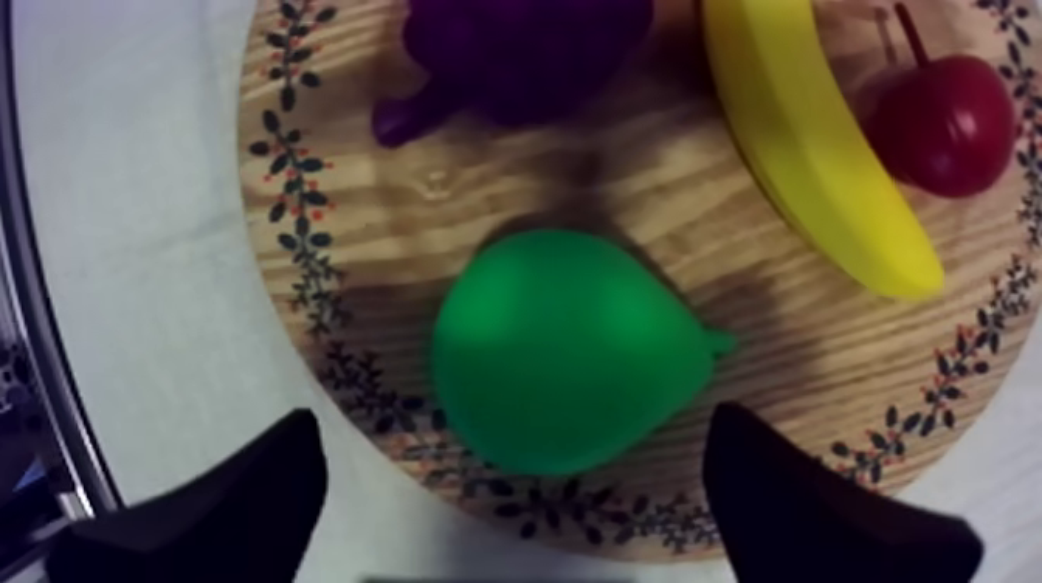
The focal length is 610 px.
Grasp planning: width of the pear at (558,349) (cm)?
~6.3 cm
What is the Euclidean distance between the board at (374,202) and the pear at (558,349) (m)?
~0.082 m
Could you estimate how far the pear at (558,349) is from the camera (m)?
~0.139 m
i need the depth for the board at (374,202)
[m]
~0.182 m
